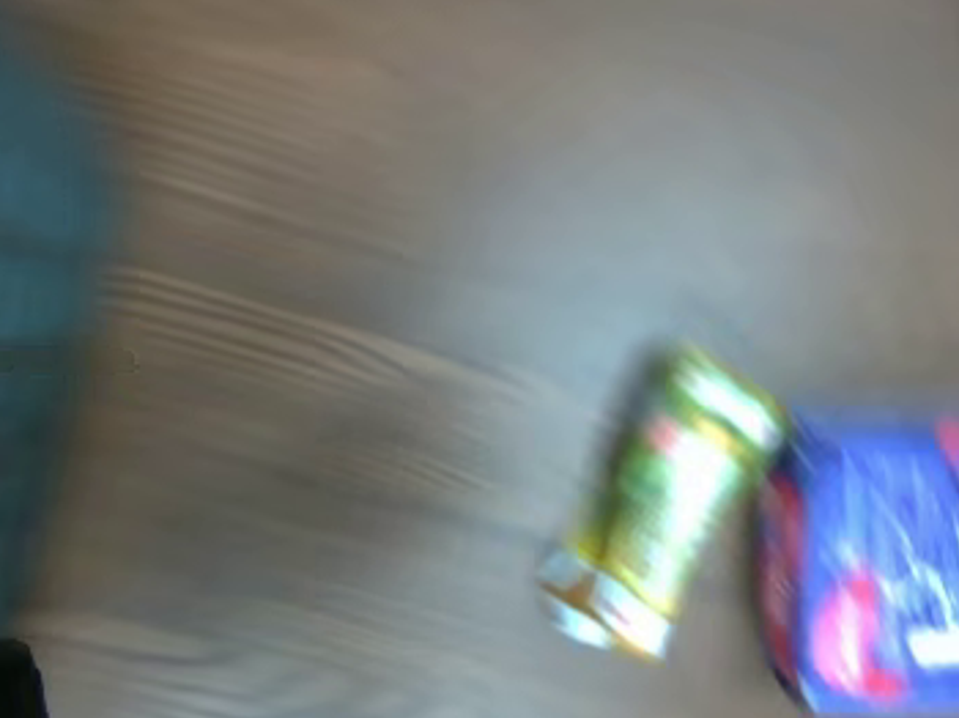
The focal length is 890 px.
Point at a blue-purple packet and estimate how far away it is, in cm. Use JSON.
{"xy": [908, 508], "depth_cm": 38.6}
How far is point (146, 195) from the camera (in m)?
0.416
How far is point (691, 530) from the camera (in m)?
0.387
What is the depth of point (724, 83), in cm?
43.5
